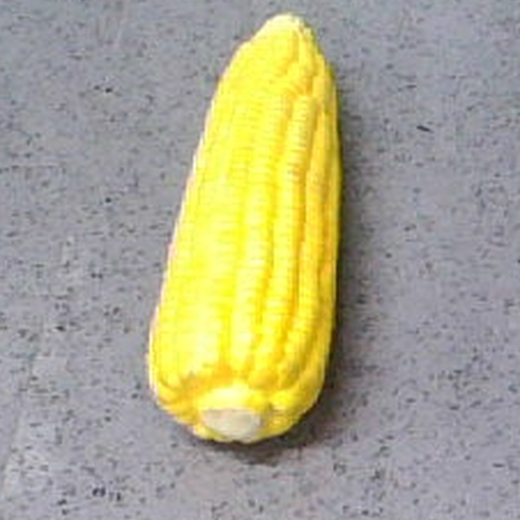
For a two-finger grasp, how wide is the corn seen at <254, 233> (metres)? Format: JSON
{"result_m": 0.049}
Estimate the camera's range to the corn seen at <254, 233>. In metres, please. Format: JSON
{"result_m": 0.323}
